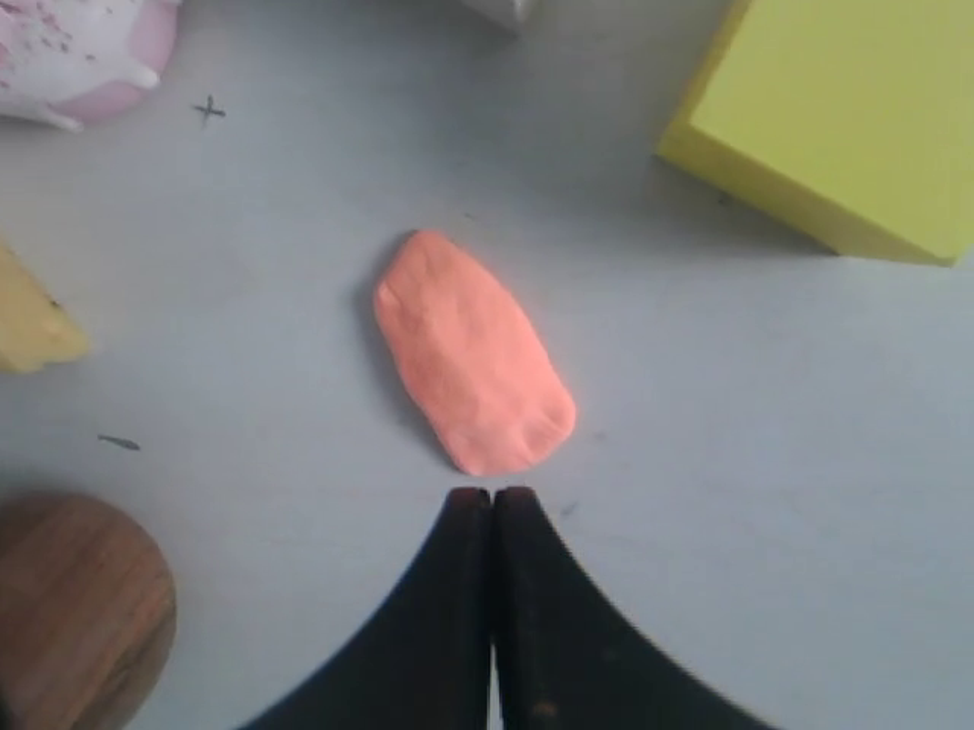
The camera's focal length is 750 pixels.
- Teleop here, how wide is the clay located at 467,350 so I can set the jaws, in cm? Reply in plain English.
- Just about 4.0 centimetres.
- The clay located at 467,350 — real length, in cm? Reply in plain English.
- 7.4 centimetres or so.
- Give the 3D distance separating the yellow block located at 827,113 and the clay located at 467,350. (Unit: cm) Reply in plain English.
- ~10.7 centimetres
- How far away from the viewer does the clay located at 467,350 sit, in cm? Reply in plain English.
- It's about 21.3 centimetres away.
